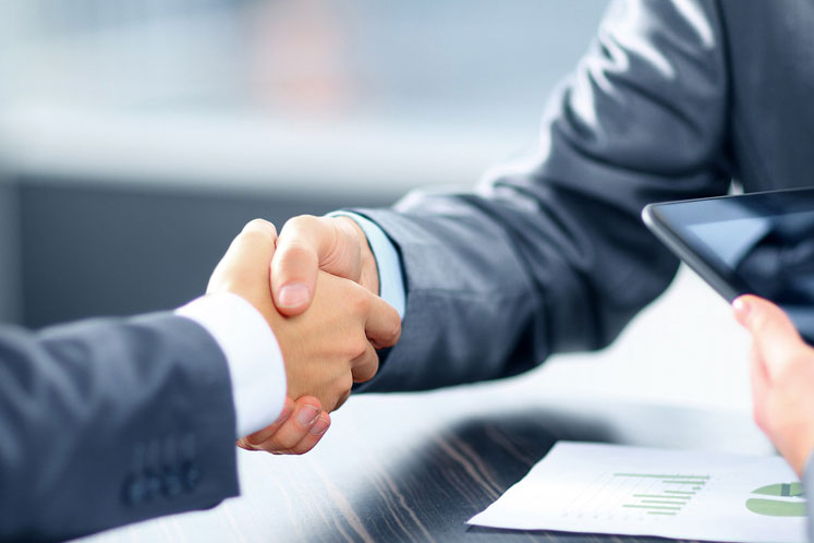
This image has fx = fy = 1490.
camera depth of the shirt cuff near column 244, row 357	89.9 cm
